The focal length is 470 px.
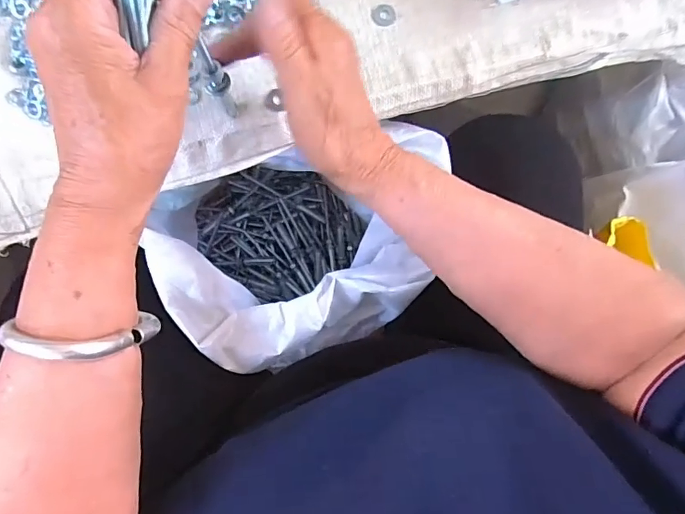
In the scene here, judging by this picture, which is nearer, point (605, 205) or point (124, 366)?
point (124, 366)

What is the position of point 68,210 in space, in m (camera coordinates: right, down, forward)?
(-0.133, -0.022, 0.221)

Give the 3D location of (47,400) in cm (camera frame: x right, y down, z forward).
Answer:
(-14.0, 6.8, 21.5)

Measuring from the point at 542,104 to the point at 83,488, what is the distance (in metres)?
0.721

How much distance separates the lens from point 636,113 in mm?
601

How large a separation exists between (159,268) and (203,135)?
0.387 ft

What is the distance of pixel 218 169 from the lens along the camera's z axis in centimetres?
38.0

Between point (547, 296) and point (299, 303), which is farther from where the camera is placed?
point (299, 303)

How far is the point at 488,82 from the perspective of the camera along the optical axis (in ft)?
1.330

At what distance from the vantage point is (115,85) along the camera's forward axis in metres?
0.205

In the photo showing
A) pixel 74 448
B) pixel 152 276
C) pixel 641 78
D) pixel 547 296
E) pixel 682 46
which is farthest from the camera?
pixel 641 78

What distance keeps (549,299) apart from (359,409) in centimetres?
13.2

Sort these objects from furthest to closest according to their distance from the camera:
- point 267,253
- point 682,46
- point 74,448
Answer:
point 267,253 → point 682,46 → point 74,448

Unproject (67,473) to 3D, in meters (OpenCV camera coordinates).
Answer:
(-0.133, 0.105, 0.219)

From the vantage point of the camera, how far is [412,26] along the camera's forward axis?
0.392 metres

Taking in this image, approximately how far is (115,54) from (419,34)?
0.266m

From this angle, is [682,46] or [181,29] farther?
[682,46]

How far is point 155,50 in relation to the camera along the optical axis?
0.217 m

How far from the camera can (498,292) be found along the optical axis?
301 millimetres

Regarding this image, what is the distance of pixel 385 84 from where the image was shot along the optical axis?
385 millimetres

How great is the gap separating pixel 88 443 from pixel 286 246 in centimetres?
48.8

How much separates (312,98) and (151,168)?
0.316ft

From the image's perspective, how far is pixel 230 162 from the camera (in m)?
0.380
